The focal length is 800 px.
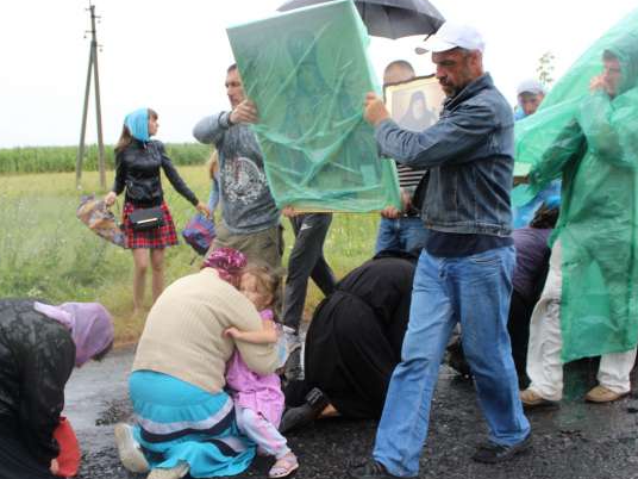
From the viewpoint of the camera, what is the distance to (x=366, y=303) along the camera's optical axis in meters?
4.56

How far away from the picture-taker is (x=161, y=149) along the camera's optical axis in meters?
7.23

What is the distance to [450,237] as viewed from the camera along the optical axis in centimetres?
373

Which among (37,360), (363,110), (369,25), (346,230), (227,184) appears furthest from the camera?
(346,230)

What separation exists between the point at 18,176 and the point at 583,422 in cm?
3002

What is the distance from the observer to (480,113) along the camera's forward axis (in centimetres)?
356

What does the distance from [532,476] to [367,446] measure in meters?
0.86

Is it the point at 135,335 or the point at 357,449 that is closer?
the point at 357,449

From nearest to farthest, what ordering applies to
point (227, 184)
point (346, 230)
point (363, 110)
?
point (363, 110) < point (227, 184) < point (346, 230)

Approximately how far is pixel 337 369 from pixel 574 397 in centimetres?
160

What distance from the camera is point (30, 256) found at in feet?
26.7

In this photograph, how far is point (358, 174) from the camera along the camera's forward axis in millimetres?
4273

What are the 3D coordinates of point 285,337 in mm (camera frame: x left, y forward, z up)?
(234, 5463, -677)

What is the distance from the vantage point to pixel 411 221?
16.8 feet

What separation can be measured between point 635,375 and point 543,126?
1874mm

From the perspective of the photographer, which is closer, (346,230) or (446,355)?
(446,355)

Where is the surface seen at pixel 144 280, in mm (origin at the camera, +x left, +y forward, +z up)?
(1573, 7116, -370)

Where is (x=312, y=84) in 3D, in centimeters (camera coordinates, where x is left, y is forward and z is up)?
(4, 420, 81)

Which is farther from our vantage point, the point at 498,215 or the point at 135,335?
the point at 135,335

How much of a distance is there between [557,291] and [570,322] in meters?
0.20

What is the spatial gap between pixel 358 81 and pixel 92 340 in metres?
1.82

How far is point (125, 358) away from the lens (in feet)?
19.9

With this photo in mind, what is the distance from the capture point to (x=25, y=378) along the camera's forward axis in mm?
3396
